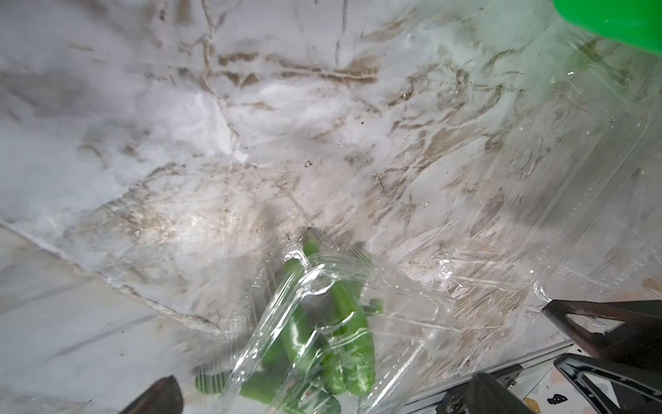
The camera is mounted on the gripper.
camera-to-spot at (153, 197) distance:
14 centimetres
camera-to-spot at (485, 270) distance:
31 centimetres
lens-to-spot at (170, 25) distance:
11 centimetres
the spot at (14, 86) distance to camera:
10 centimetres
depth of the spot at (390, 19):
15 centimetres
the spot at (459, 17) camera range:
16 centimetres
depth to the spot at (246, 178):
15 centimetres
